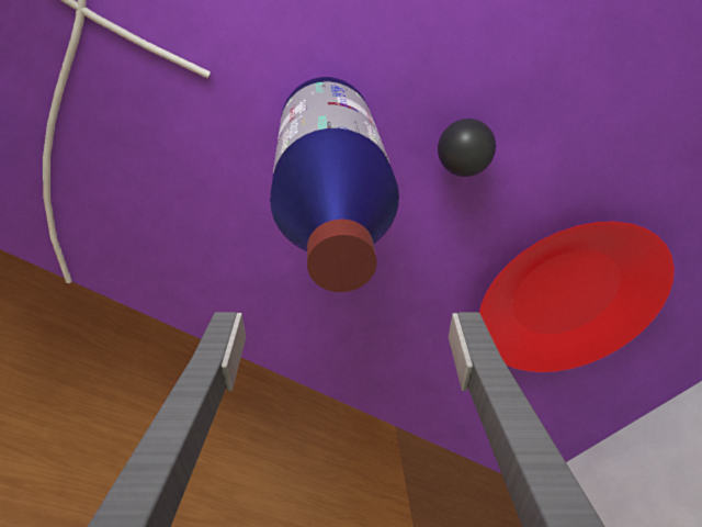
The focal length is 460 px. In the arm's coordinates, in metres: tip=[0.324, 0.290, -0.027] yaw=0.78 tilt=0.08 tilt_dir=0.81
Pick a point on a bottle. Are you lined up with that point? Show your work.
Bottle: pixel (332, 182)
Where the gripper would land: (341, 270)
Gap right in the picture ≈ -0.002 m
Gap up in the picture ≈ 0.025 m
Picture right, in the arm's axes = (cos(yaw), sin(yaw)) = (cos(0.78), sin(0.78)) = (0.711, 0.703)
Picture up, in the arm's axes = (-sin(yaw), cos(yaw)) = (-0.703, 0.711)
Move = gap right × picture right + gap up × picture up = -0.002 × (0.711, 0.703) + 0.025 × (-0.703, 0.711) = (-0.019, 0.016) m
Target = tip + move = (0.324, 0.290) + (-0.019, 0.016) = (0.305, 0.306) m
Distance to move = √((-0.019)² + 0.016²) = 0.025 m
Lined up (within 0.02 m)? 0.025 ≥ 0.02, so no
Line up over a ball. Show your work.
Ball: pixel (466, 147)
Where the gripper would land: (341, 270)
Gap right in the picture ≈ 0.099 m
Gap up in the picture ≈ -0.002 m
Picture right, in the arm's axes = (cos(yaw), sin(yaw)) = (cos(0.78), sin(0.78)) = (0.711, 0.703)
Picture up, in the arm's axes = (-sin(yaw), cos(yaw)) = (-0.703, 0.711)
Move = gap right × picture right + gap up × picture up = 0.099 × (0.711, 0.703) + (-0.002) × (-0.703, 0.711) = (0.072, 0.068) m
Target = tip + move = (0.324, 0.290) + (0.072, 0.068) = (0.396, 0.358) m
Distance to move = √(0.072² + 0.068²) = 0.099 m
Lined up before moving (within 0.02 m)? 0.099 ≥ 0.02, so no
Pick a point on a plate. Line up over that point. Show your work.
Plate: pixel (577, 295)
Where the gripper would land: (341, 270)
Gap right in the picture ≈ 0.251 m
Gap up in the picture ≈ -0.176 m
Picture right, in the arm's axes = (cos(yaw), sin(yaw)) = (cos(0.78), sin(0.78)) = (0.711, 0.703)
Picture up, in the arm's axes = (-sin(yaw), cos(yaw)) = (-0.703, 0.711)
Move = gap right × picture right + gap up × picture up = 0.251 × (0.711, 0.703) + (-0.176) × (-0.703, 0.711) = (0.302, 0.051) m
Target = tip + move = (0.324, 0.290) + (0.302, 0.051) = (0.626, 0.341) m
Distance to move = √(0.302² + 0.051²) = 0.306 m
Lined up before moving (within 0.02 m)? 0.306 ≥ 0.02, so no
